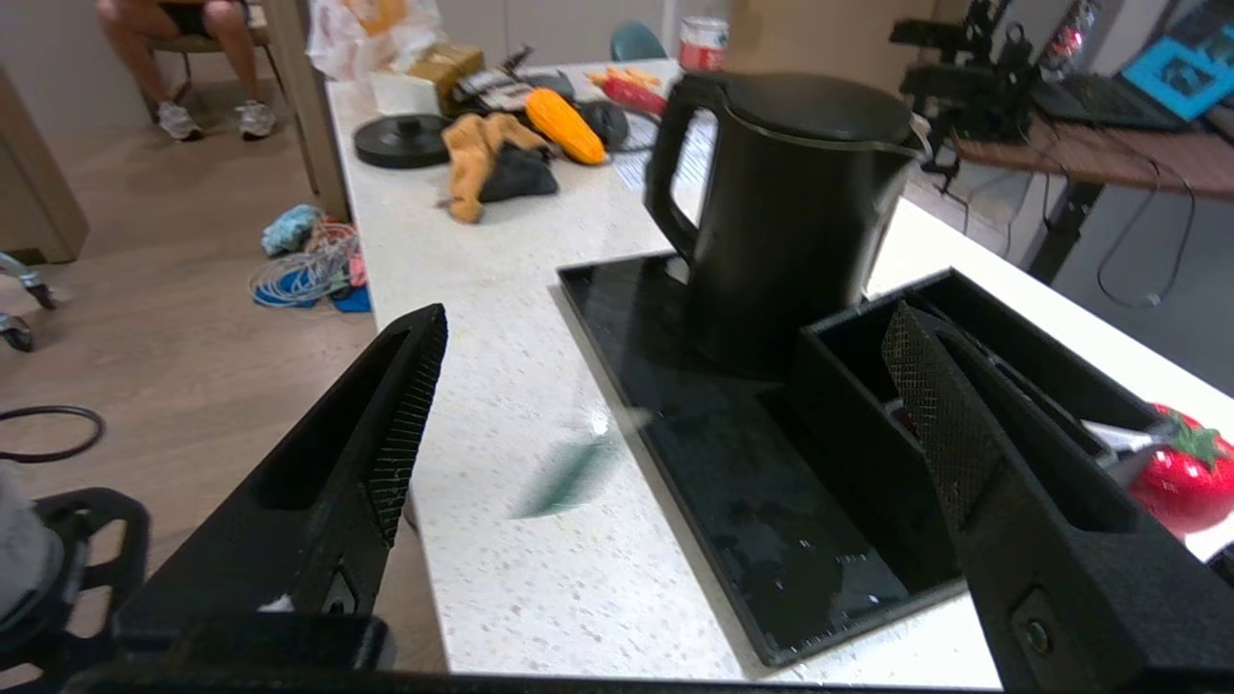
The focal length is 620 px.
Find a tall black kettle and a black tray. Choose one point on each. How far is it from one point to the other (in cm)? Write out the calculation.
Tall black kettle: at (791, 211), depth ≈ 42.0 cm
Black tray: at (723, 464), depth ≈ 43.1 cm
Gap across the image ≈ 17.8 cm
Depth gap = 43.1 - 42.0 = 1.1 cm
Total distance = √(gap across the image² + depth gap²) = √(17.8² + 1.1²) = 17.8 cm
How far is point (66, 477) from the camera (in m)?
1.520
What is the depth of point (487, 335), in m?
0.561
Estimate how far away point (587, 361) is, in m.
0.526
